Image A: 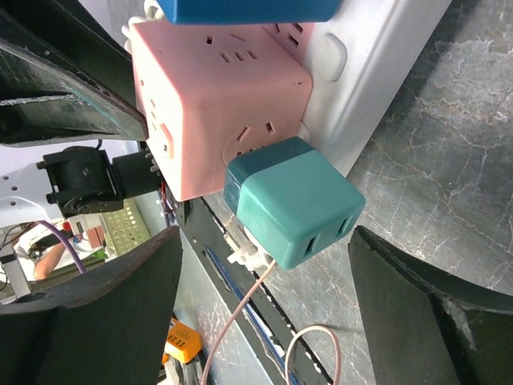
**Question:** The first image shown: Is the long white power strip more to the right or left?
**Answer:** Right.

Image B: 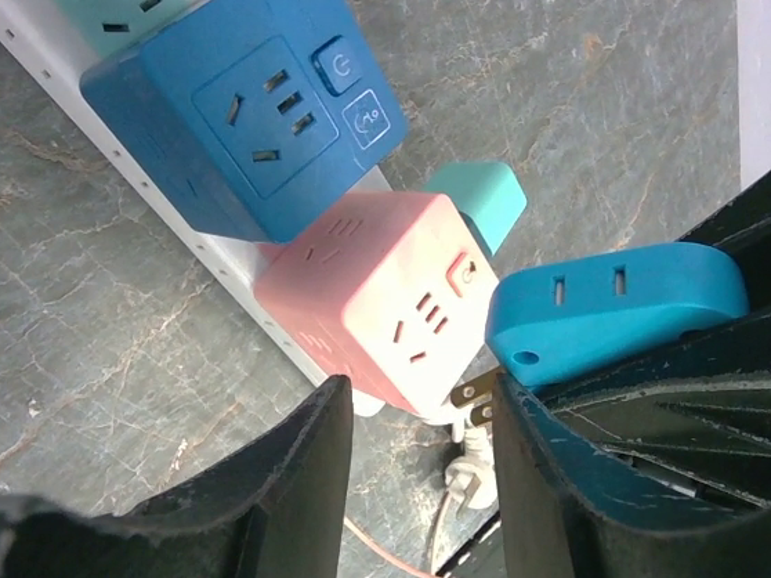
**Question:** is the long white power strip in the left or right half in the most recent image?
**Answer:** Left.

